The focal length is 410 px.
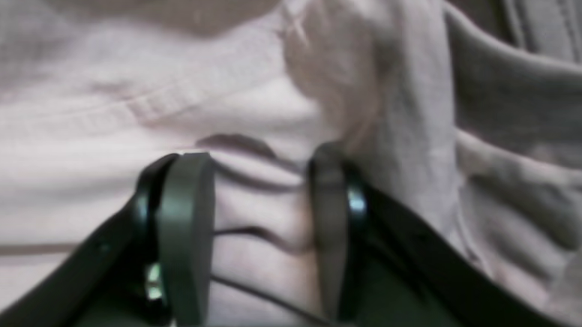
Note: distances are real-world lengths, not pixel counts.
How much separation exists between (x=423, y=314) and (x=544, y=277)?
0.060 m

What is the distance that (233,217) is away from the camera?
0.357ft

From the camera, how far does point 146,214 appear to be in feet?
0.276

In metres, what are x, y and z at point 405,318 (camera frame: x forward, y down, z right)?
(0.074, 0.028, 0.020)

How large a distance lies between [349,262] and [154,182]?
4.6cm

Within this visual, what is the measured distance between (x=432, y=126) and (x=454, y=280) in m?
0.039

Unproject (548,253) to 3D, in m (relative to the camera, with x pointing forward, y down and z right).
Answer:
(0.109, 0.023, 0.066)

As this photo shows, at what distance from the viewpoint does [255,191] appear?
0.111 meters

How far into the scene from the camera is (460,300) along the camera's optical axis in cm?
6.3

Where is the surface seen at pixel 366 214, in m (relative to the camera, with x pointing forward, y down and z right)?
(0.089, 0.011, 0.016)

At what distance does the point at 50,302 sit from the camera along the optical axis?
0.200ft

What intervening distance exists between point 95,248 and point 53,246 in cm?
5.3

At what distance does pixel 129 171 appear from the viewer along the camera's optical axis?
0.115 m

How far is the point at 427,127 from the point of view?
3.75 inches

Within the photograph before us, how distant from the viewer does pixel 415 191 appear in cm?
9.7

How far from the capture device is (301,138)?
0.112 meters
